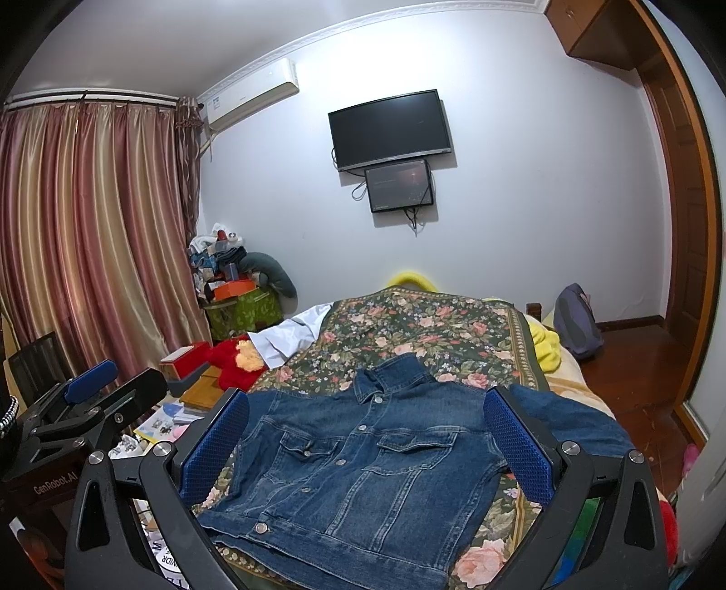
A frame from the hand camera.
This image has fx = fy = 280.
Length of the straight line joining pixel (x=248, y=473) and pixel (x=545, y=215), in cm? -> 193.2 centimetres
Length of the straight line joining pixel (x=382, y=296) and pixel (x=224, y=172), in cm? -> 188.9 centimetres
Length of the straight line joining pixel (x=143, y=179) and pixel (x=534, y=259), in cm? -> 285.6 centimetres
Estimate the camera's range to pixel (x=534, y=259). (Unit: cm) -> 156.2 centimetres
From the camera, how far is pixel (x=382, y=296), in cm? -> 114.3 centimetres
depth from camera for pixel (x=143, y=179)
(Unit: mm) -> 1433 millimetres
